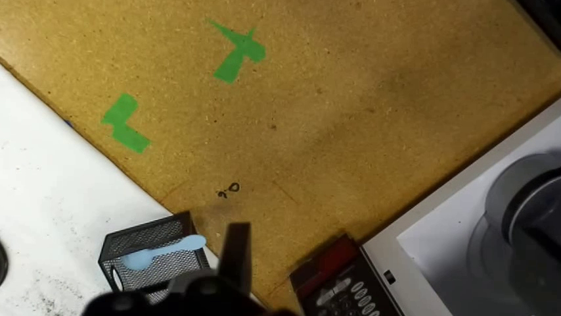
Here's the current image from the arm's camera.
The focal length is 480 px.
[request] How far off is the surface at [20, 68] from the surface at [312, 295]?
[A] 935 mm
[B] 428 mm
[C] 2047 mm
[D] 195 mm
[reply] B
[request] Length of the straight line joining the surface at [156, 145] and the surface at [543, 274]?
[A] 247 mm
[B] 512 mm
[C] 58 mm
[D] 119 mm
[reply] B
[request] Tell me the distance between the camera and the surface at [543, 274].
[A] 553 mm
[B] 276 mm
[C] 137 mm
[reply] C
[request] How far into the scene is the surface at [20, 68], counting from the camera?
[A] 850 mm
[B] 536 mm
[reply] B
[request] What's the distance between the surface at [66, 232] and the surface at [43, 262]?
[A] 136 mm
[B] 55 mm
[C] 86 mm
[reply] B
